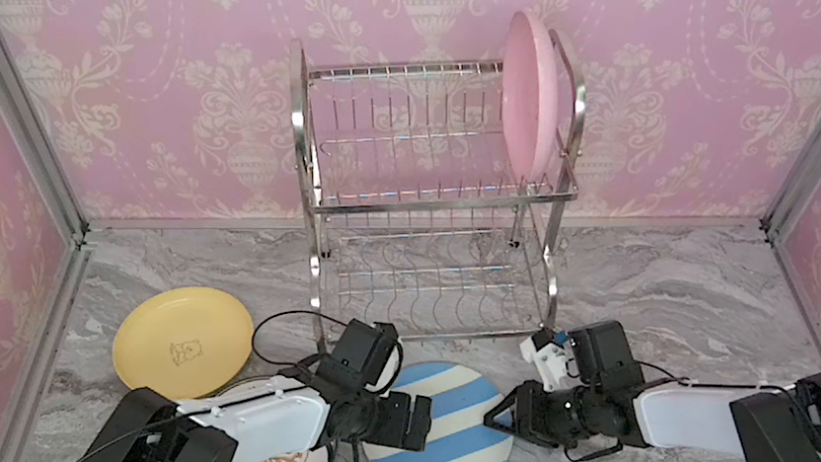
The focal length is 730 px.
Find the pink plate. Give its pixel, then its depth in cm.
(538, 95), 76.2 cm
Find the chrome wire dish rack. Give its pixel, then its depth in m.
(417, 228), 1.239 m
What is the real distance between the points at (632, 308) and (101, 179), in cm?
87.8
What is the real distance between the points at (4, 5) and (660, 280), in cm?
102.7
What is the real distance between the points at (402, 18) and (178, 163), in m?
0.443
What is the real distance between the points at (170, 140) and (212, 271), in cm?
21.5
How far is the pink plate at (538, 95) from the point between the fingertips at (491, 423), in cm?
43.9
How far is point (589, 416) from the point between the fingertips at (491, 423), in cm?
16.4
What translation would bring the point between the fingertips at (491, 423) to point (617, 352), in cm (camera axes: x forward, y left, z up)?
-15.8, -11.8, 10.7
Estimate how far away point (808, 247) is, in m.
1.197
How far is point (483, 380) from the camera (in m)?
1.028
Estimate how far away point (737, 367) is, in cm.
105.4
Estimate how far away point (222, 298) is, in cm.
110.5
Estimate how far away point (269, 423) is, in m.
0.622
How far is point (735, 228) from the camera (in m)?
1.243
